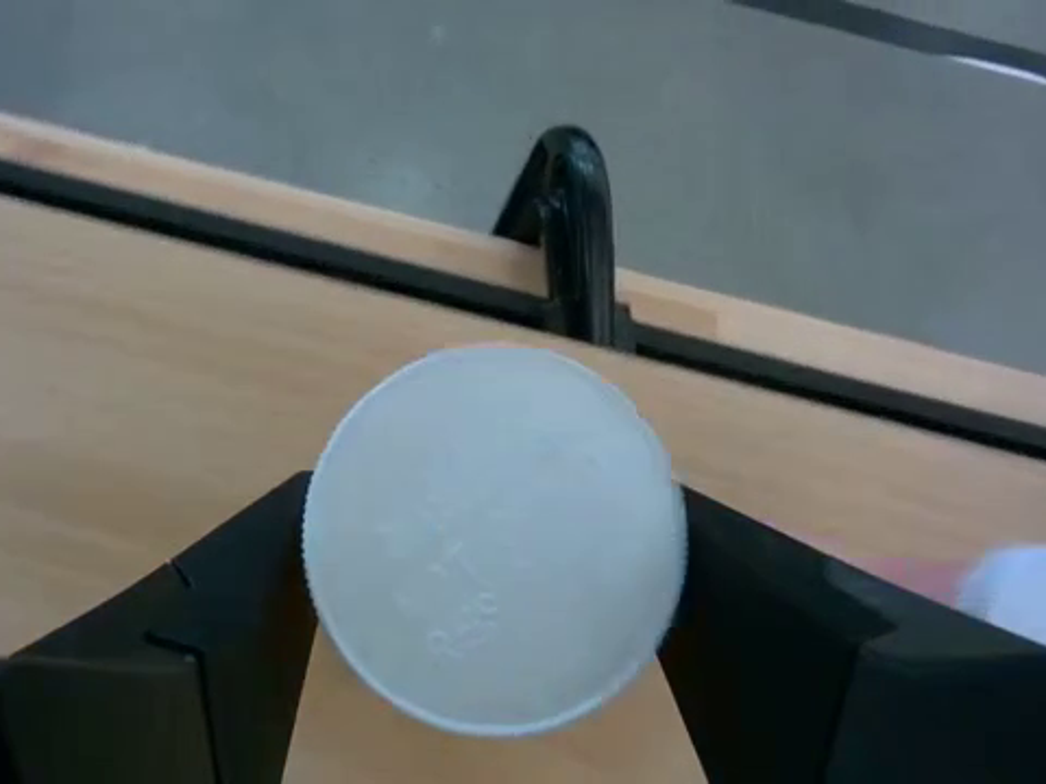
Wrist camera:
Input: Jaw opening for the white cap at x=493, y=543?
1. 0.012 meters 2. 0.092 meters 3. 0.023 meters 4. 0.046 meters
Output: 4.
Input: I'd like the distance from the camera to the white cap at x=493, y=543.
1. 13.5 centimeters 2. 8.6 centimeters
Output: 2.
